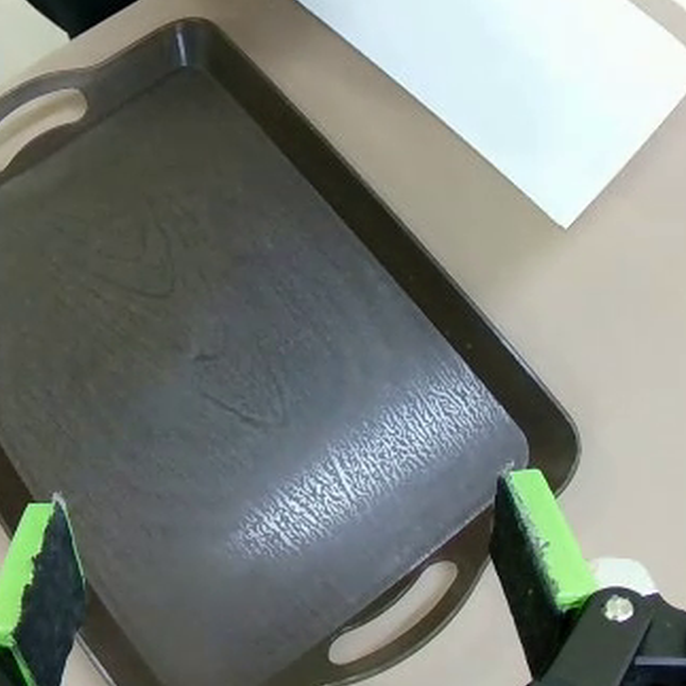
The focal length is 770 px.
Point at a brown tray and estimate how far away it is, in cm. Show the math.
Position in the image: (168, 321)
Edge pixels: (6, 525), (402, 228)
Size in pixels = sqrt((402 - 6)^2 + (525 - 228)^2) = 495 px
Actual size ≈ 29.0 cm
Distance from the camera = focal length * actual size / size in pixels = 770 * 29.0 / 495 = 45.1 cm
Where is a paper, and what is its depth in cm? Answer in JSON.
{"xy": [485, 20], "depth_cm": 54.1}
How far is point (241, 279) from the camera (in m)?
0.47
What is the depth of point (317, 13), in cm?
54.8
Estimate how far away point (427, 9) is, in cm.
54.6
